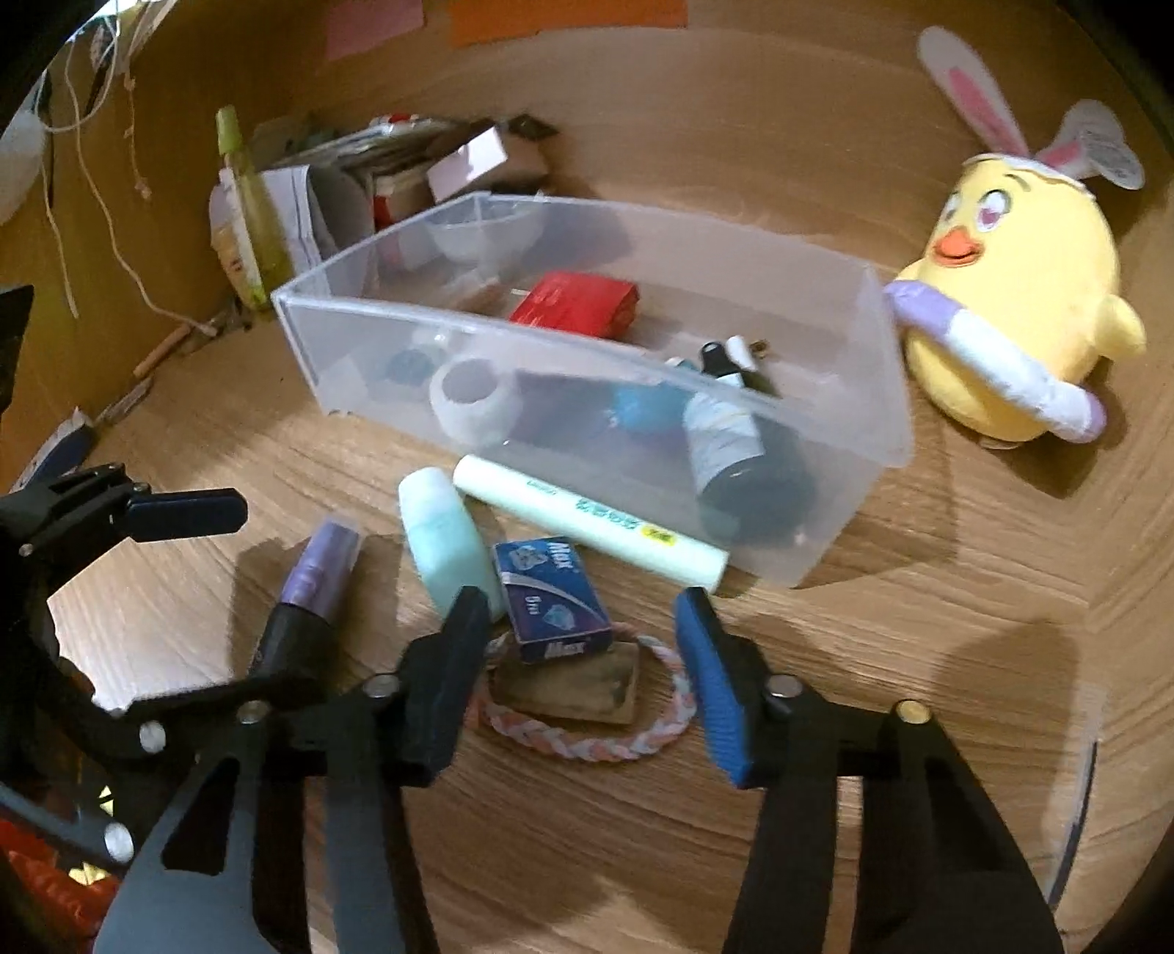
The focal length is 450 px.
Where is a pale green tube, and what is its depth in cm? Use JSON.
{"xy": [588, 525], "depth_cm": 15.5}
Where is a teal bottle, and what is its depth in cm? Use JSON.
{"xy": [448, 544], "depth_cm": 15.1}
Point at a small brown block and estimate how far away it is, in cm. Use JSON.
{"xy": [573, 690], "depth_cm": 11.8}
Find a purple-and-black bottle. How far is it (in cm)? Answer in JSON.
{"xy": [309, 588], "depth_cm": 13.0}
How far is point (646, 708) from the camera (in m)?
0.123
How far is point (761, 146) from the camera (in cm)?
24.2
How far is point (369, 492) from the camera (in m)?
0.186
